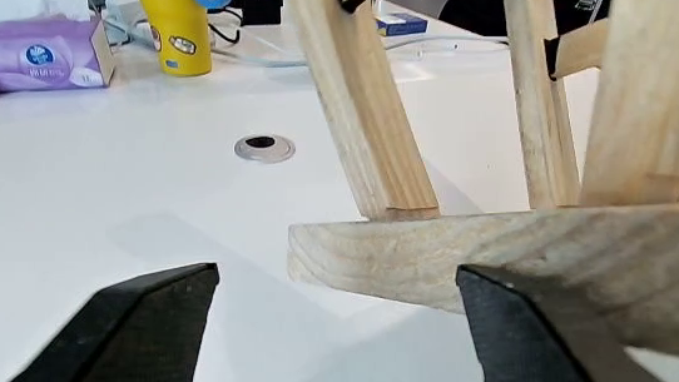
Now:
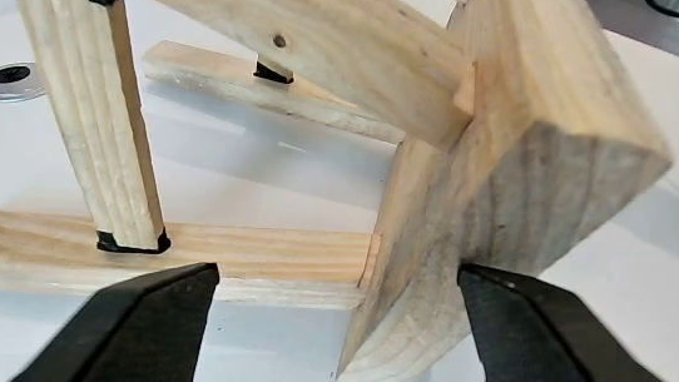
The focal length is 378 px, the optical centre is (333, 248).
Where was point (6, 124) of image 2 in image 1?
[250, 181]
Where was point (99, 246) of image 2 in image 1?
moved
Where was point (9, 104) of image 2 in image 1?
[255, 166]
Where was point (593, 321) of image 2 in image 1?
on the gripper
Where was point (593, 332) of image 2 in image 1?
on the gripper
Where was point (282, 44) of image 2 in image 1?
moved
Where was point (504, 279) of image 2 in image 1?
on the gripper
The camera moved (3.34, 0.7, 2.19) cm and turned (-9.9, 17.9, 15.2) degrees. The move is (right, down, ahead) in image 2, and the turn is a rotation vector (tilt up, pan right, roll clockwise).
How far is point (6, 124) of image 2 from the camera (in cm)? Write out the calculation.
Match in image 1: (250, 181)
Lens distortion: small
With the camera's turn undone = (250, 181) rotated by (9.9, -17.9, -15.2) degrees = (78, 143)
Parallax in x = 78 - 6 = 72 px
Pixels from centre = 78 - 333 = -255 px
Depth = (focal length * move right - pixels from centre * move ahead) / parallax = (378 * 3.34 - (-255) * 2.19) / 72 = (1262.52 - (-558.45)) / 72 = 1820.97 / 72 = 25.3 cm
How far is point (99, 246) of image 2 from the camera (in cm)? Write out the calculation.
Match in image 1: it moved, so can't triangulate
Depth: about 16.9 cm
